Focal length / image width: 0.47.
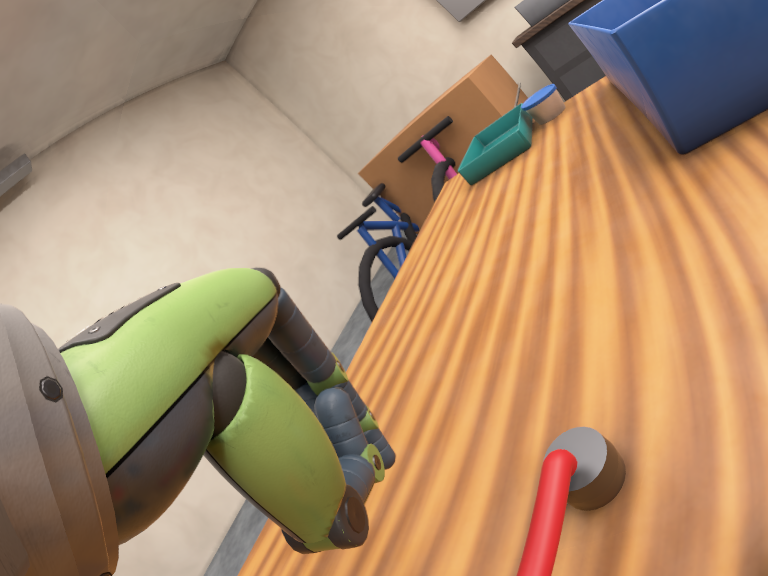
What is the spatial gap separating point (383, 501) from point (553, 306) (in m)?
0.246

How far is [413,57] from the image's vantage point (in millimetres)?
3002

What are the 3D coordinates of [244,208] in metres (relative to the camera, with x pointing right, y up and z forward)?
(-1.323, 0.754, 3.178)

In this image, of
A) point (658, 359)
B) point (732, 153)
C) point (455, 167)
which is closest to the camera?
point (658, 359)

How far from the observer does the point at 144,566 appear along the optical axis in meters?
1.548

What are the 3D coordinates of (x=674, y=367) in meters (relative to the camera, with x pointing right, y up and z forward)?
(0.190, -0.052, 0.178)

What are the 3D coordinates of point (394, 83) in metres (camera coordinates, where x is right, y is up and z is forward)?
(0.107, 2.087, 3.263)

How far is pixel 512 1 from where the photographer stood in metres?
2.292

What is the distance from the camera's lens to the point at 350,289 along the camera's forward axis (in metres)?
3.673

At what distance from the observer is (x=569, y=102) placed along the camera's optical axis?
70.4 cm

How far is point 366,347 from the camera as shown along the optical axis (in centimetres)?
59.4

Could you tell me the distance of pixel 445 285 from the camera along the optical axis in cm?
53.7

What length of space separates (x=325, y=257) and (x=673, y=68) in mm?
3495

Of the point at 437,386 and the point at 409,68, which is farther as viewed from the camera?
the point at 409,68

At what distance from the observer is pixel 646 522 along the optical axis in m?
0.127

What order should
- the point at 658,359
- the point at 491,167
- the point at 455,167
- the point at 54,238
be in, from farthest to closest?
1. the point at 54,238
2. the point at 455,167
3. the point at 491,167
4. the point at 658,359

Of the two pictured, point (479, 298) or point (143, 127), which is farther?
point (143, 127)

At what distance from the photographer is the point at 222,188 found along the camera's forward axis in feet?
10.125

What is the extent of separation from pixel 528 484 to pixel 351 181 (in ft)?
14.290

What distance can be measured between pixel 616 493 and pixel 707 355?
10.5cm

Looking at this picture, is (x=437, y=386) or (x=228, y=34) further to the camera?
(x=228, y=34)

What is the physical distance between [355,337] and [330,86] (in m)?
2.709

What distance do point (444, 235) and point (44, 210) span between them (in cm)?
308.4
